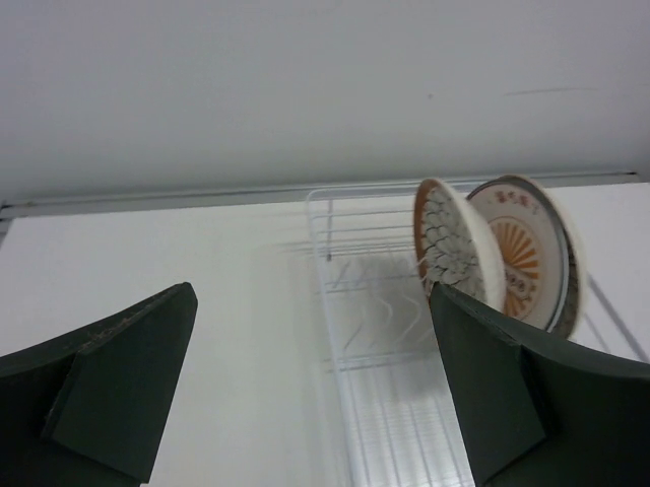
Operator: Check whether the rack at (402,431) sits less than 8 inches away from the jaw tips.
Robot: Nope.
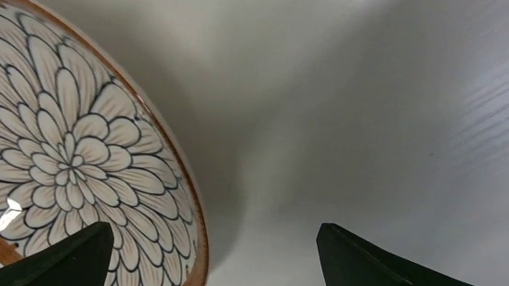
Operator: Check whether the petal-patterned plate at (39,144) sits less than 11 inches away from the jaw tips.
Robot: Yep.
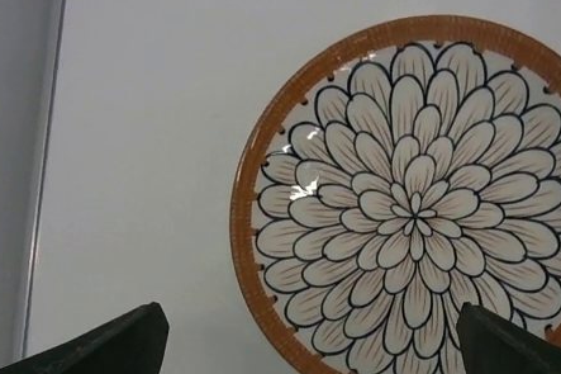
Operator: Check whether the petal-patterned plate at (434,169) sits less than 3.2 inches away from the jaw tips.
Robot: Nope.
